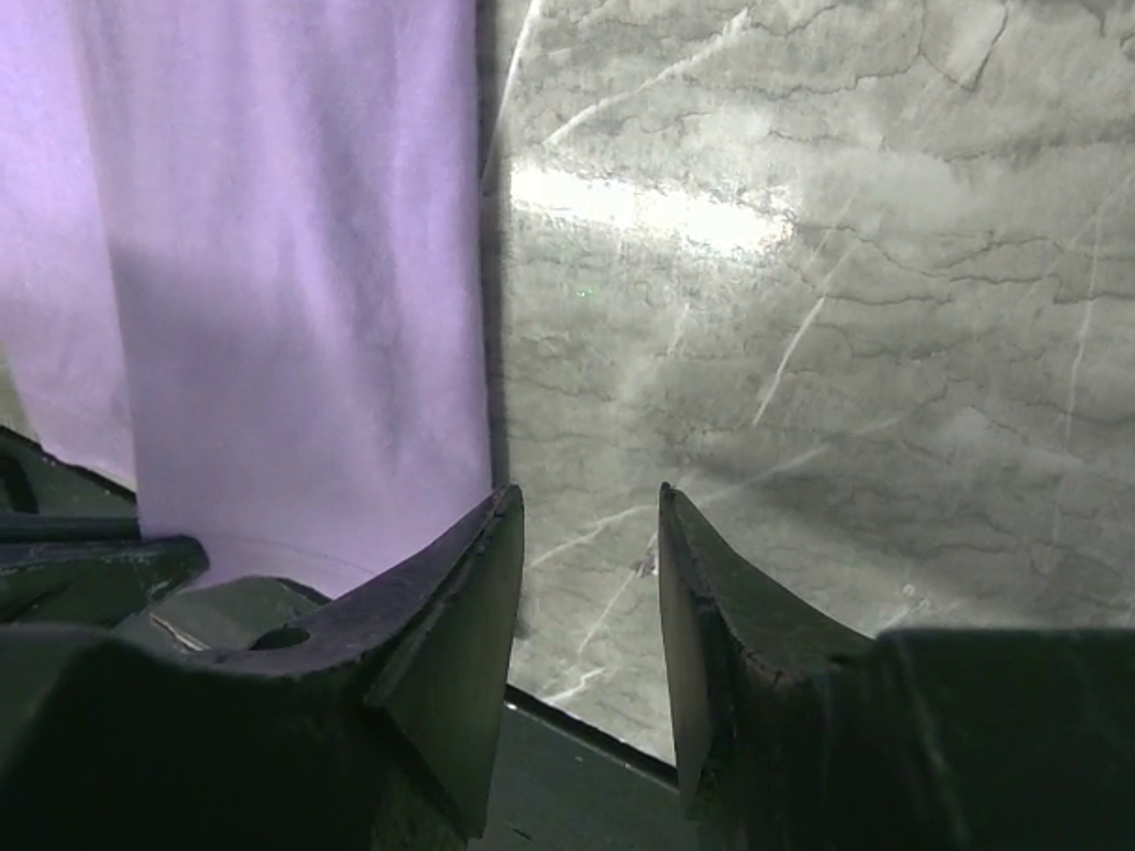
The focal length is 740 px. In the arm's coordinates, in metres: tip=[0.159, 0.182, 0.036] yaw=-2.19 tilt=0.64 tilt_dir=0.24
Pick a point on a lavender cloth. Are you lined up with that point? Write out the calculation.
Lavender cloth: at (281, 113)
Going straight down, the gripper lands at: (649, 448)
Offset right in the image ≈ -0.097 m
Offset up in the image ≈ 0.070 m
Image right, in the arm's axes = (cos(yaw), sin(yaw)) = (cos(-2.19), sin(-2.19)) = (-0.580, -0.814)
Image up, in the arm's axes = (-sin(yaw), cos(yaw)) = (0.814, -0.580)
Move = offset right * image right + offset up * image up = -0.097 * (-0.580, -0.814) + 0.070 * (0.814, -0.580) = (0.113, 0.038) m
New position = tip + move = (0.159, 0.182) + (0.113, 0.038) = (0.272, 0.220) m
Length of the move = sqrt(0.113^2 + 0.038^2) = 0.119 m
Lined up (within 0.02 m)? 0.119 >= 0.02, so no
